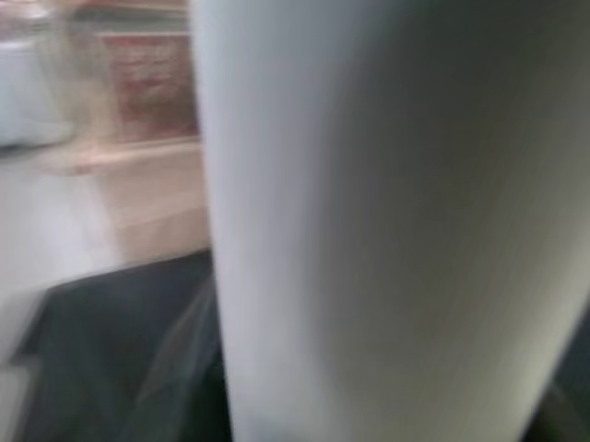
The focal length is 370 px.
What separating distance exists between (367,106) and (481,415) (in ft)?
0.190

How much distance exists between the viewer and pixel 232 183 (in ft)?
0.166

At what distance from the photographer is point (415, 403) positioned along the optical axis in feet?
0.205

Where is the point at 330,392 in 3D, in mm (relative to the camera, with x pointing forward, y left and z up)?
(63, -6, -30)

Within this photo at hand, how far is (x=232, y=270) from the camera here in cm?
6.3

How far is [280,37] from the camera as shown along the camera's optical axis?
3.9 centimetres

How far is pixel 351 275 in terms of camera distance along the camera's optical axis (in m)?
0.051

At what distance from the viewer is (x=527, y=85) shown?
33 mm

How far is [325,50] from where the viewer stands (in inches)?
1.65

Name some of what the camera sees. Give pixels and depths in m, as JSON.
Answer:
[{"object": "leg", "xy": [369, 222], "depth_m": 0.049}]

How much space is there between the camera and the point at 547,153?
35 mm

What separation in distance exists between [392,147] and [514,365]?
4.5cm

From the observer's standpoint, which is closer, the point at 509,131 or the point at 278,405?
the point at 509,131

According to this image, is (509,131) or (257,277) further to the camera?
(257,277)

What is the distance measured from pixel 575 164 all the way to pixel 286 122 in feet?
0.095

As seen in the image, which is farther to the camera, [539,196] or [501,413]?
[501,413]

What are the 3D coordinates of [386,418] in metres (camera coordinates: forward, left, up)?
(0.064, -0.016, -0.035)
